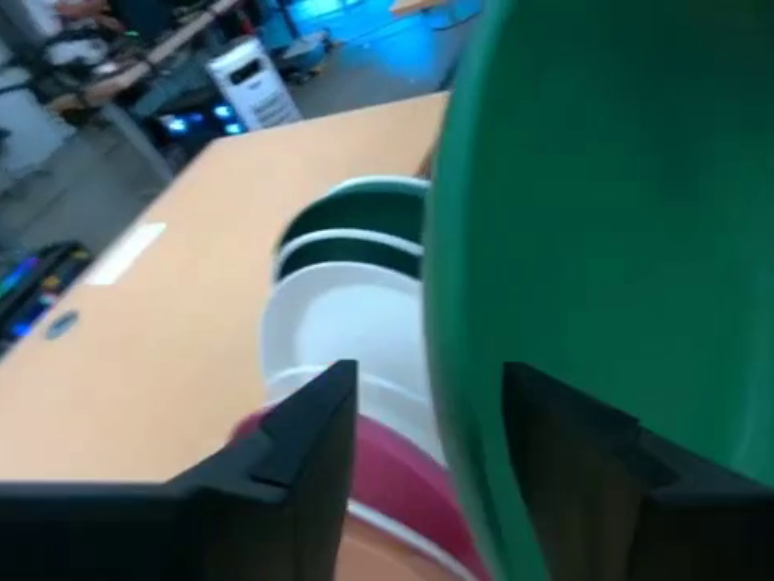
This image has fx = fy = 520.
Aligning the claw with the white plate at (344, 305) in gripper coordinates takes 3.9 centimeters to the left and 7.8 centimeters down.
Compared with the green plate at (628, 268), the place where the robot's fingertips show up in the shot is lower.
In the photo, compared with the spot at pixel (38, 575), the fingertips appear higher.
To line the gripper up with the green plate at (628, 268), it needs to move 7.1 centimeters to the right.
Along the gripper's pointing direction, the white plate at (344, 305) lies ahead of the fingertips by 25.0 centimeters.
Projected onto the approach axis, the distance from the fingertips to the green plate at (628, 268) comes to 7.1 centimeters.
